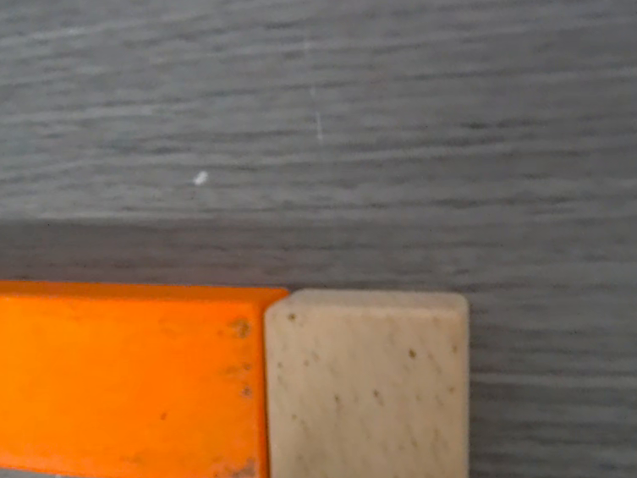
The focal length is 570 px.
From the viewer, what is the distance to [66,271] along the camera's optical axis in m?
0.112

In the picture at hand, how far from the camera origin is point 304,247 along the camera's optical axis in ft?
0.317

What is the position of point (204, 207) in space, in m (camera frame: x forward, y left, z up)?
(0.102, 0.019, 0.005)

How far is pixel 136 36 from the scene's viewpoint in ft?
0.337

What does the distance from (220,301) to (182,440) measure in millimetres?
22

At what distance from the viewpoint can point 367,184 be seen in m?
0.092

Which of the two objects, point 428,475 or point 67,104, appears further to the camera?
point 67,104

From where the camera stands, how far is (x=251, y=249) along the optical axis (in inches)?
3.92

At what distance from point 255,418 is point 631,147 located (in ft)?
0.221

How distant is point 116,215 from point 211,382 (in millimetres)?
37

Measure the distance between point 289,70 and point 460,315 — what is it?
0.046 metres

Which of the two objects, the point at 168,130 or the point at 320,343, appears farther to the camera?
the point at 168,130

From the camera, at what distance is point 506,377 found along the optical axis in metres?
0.087

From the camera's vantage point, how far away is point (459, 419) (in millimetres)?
76

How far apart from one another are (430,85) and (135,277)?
6.1 cm

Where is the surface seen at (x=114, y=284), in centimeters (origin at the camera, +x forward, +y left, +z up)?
(10.6, 3.5, -0.8)

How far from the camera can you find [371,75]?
0.090m

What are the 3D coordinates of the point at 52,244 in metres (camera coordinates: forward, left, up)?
(0.113, 0.049, -0.001)

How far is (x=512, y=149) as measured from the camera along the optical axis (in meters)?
0.084

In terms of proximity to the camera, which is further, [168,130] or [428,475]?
[168,130]
